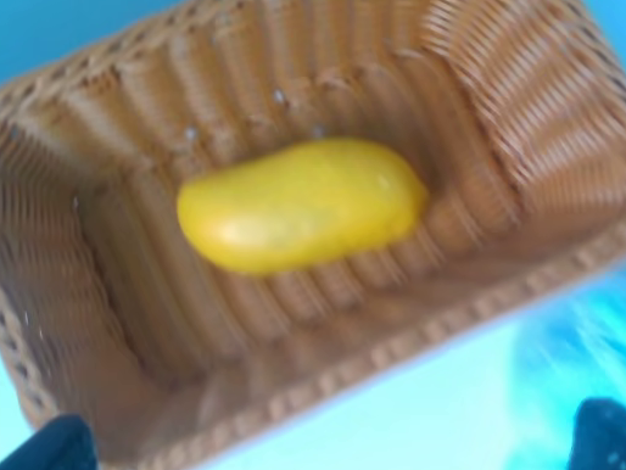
Prompt: Estimate how far from the lens the mango at (302, 203) is. Give it in inches.
Response: About 14.9 in

Prompt: What distance is the spot at (400, 82) from the camera at, in inches?
Response: About 17.4 in

Prompt: How far from the camera would you say the spot at (195, 425) is, in inches?
Response: About 12.8 in

Prompt: please estimate depth for the spot at (91, 211)
Give it in inches.
Response: About 16.6 in

Prompt: How far off is the spot at (65, 392) from whoever took this picture, in inches?
Response: About 13.1 in

